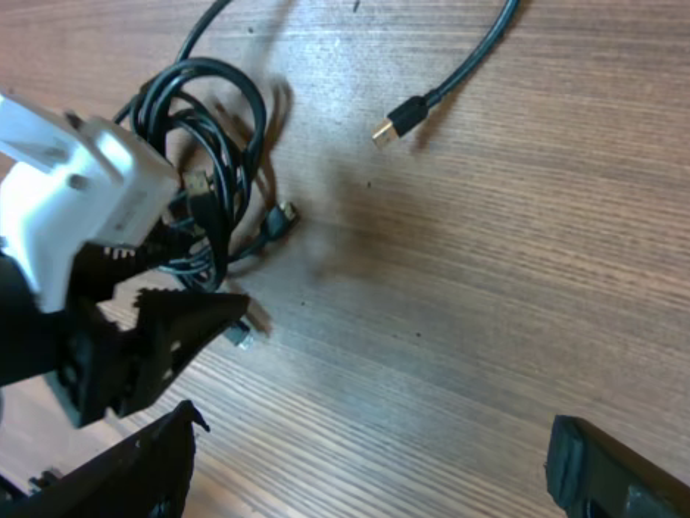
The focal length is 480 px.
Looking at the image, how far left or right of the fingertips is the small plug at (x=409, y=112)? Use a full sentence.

Measured sideways from the fingers, the position of the small plug at (x=409, y=112) is 1.5 cm right.

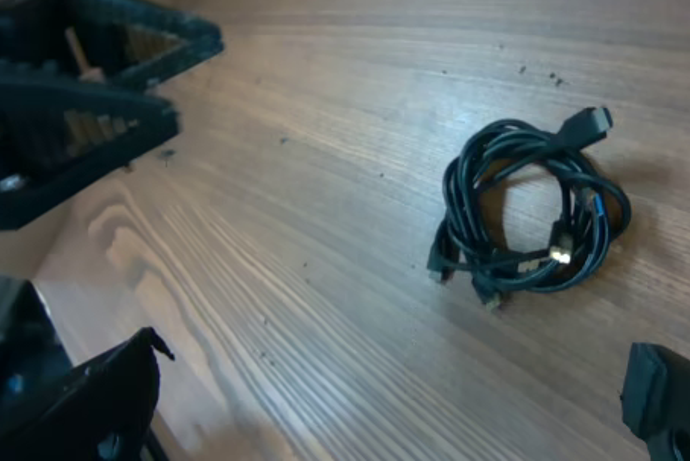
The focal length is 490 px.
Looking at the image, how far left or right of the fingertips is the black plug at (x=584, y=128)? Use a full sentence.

Measured sideways from the fingers, the position of the black plug at (x=584, y=128) is 10.8 cm right.

